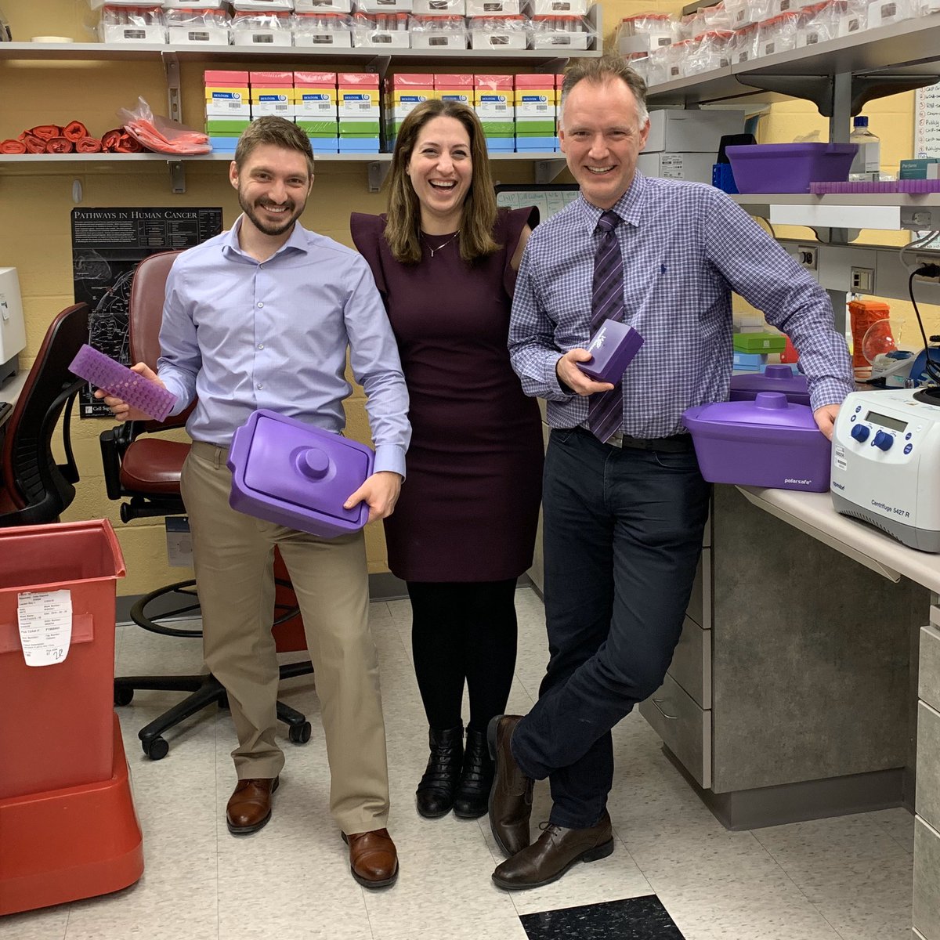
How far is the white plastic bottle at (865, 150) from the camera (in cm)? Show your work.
Edge pixels: (864, 115), (864, 178)
Real span: about 17.0 cm
Span in pixels = 178 - 115 = 63 px
Focal length: about 1100 px
Distance = focal length * real span / span in pixels = 1100 * 17.0 / 63 = 296.8 cm
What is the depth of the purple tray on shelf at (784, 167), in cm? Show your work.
Edge pixels: (727, 157), (857, 151)
Real span: about 30.5 cm
Span in pixels = sqrt((857 - 727)^2 + (157 - 151)^2) = 130 px
Distance = focal length * real span / span in pixels = 1100 * 30.5 / 130 = 258.1 cm
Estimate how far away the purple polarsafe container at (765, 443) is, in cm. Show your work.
Edge pixels: (690, 434), (830, 445)
Real span: about 24.4 cm
Span in pixels = sqrt((830 - 690)^2 + (445 - 434)^2) = 140 px
Distance = focal length * real span / span in pixels = 1100 * 24.4 / 140 = 191.7 cm
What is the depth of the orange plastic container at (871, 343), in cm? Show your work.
Edge pixels: (857, 297), (863, 379)
Real span: about 24.3 cm
Span in pixels = sqrt((863 - 857)^2 + (379 - 297)^2) = 82 px
Distance = focal length * real span / span in pixels = 1100 * 24.3 / 82 = 326.0 cm
